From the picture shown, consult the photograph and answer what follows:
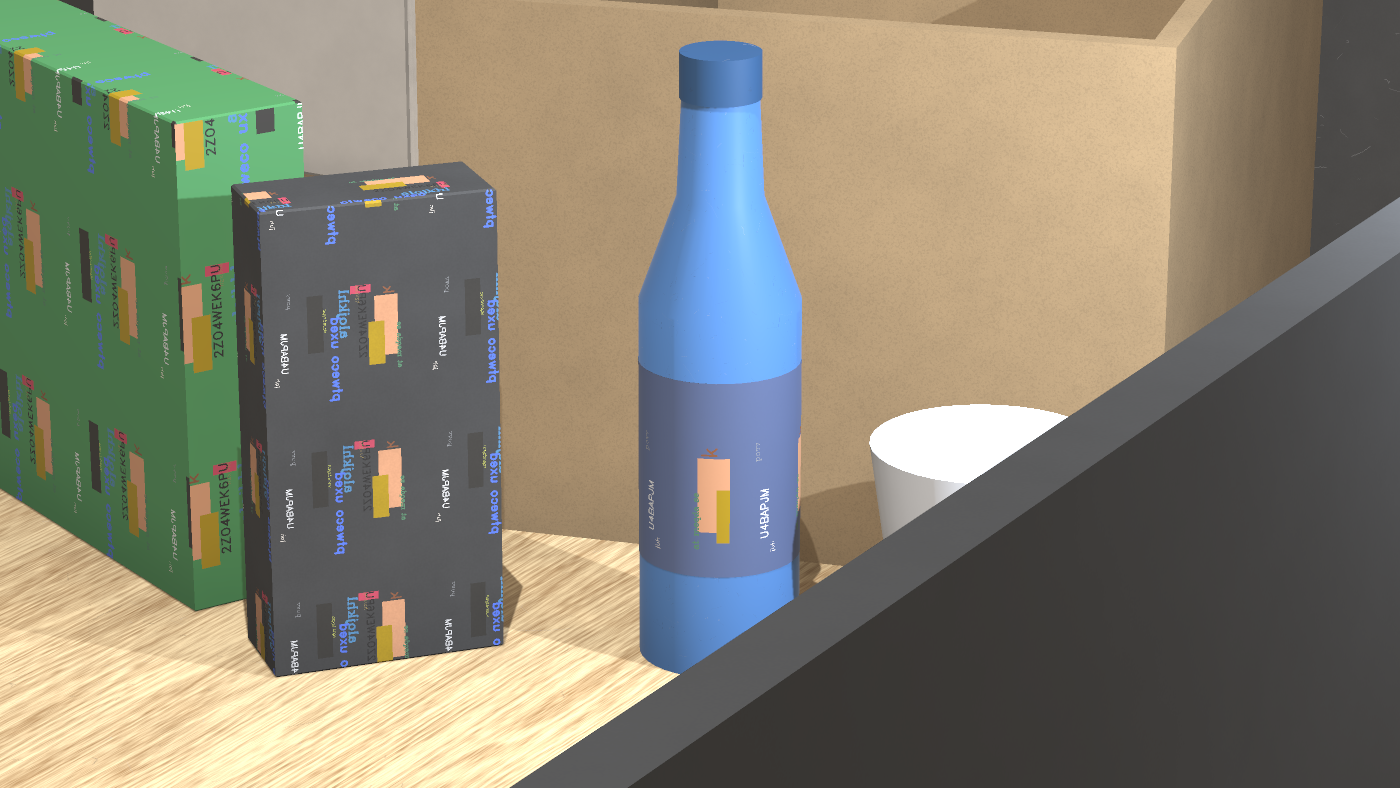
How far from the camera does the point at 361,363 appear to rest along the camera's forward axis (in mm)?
1490

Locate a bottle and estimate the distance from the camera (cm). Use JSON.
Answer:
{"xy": [717, 380], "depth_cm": 147.9}

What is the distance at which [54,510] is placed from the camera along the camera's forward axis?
1666mm

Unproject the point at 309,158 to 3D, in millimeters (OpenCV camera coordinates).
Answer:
(-411, -248, 4315)

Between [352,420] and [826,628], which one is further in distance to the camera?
[352,420]

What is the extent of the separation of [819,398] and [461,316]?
174 millimetres

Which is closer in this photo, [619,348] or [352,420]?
[352,420]

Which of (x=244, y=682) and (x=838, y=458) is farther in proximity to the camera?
(x=838, y=458)

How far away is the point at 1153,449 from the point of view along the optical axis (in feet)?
3.311

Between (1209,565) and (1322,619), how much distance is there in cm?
9.3

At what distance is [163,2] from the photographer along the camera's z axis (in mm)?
4355

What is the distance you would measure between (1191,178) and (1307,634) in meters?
0.479

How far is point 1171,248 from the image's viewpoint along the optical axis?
1552 millimetres

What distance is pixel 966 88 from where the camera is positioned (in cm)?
154.8

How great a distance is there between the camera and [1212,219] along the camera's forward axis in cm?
164.3

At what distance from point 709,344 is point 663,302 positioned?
23mm

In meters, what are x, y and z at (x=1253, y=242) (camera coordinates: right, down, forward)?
(0.238, -0.065, 1.761)

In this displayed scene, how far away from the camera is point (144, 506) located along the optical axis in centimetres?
159.6
